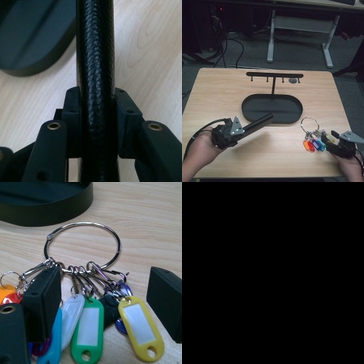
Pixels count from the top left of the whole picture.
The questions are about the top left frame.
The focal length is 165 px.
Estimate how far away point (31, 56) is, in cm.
26.0
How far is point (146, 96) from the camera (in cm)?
20.4
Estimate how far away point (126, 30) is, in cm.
23.3
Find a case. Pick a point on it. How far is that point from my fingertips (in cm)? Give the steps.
Where the fingertips would meet: pixel (92, 102), depth ~ 11.4 cm
Case: pixel (95, 57), depth ~ 9.1 cm
Forward = object depth - fingertip depth = 9.1 - 11.4 = -2.3 cm
Right of the fingertips ~ -0.1 cm
Down from the fingertips ~ -2.6 cm
Straight-line distance = sqrt(forward**2 + right**2 + down**2) = sqrt((-2.3)**2 + (-0.1)**2 + (-2.6)**2) = 3.5 cm
